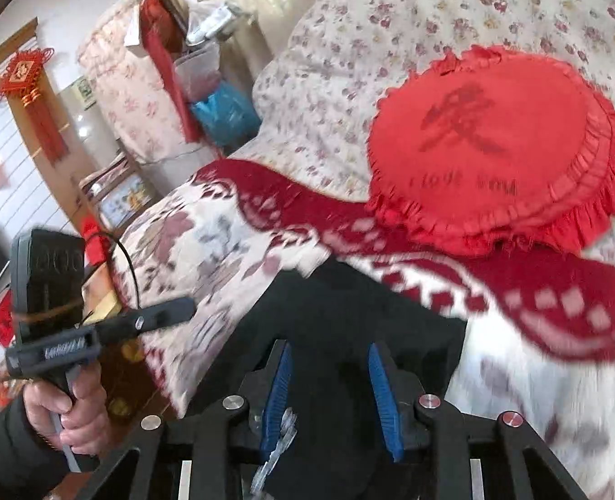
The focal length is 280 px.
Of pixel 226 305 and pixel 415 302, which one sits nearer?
pixel 415 302

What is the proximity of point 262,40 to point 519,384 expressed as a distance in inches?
53.29

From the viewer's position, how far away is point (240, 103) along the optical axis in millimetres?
997

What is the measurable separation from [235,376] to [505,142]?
362 mm

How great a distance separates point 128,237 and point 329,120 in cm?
57.4

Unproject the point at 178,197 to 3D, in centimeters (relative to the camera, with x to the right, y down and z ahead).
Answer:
(-32.8, -13.8, 65.2)

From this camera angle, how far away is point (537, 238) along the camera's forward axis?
0.700 feet

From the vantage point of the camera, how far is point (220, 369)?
0.736 feet

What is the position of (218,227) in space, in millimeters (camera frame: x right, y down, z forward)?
(-176, -47, 534)

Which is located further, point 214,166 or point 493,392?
point 214,166

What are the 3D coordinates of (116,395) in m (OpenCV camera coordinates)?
(-0.558, 0.395, 0.581)

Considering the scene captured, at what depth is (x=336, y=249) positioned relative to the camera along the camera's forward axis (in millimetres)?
337

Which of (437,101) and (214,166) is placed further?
(214,166)

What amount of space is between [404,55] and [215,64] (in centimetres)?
71.3

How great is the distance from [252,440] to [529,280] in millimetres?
246

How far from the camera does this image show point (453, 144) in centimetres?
28.2

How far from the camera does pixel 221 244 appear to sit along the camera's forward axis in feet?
1.720

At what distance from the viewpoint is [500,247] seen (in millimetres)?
232

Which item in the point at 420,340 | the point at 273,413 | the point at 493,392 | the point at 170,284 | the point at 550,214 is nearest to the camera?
the point at 273,413

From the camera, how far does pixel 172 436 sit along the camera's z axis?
0.059 m

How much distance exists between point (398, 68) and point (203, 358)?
0.629 meters

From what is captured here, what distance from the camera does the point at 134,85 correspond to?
1.111m

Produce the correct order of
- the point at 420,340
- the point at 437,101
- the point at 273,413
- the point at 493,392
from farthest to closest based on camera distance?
the point at 437,101
the point at 420,340
the point at 493,392
the point at 273,413
